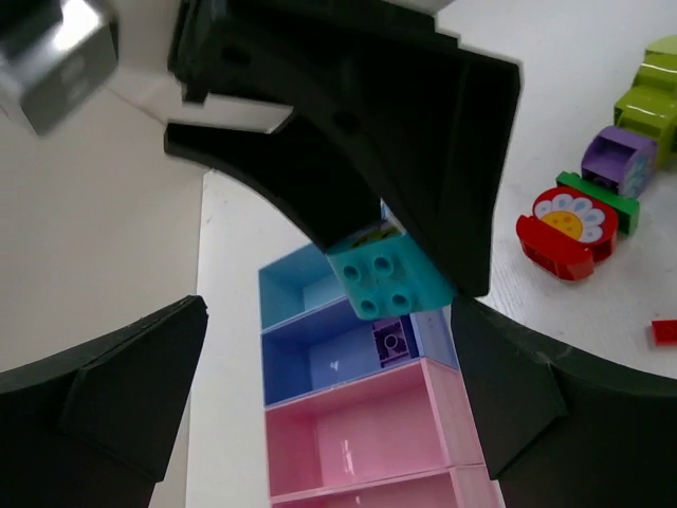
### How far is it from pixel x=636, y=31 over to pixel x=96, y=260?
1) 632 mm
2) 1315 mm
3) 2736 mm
1

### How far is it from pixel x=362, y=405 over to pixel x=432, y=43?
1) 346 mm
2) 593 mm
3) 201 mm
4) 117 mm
1

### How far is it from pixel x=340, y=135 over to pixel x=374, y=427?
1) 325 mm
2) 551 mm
1

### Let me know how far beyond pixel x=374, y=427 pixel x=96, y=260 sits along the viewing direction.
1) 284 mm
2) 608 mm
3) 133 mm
3

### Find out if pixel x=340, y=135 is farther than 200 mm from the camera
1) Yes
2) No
2

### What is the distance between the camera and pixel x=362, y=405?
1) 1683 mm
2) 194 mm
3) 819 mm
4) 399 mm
4

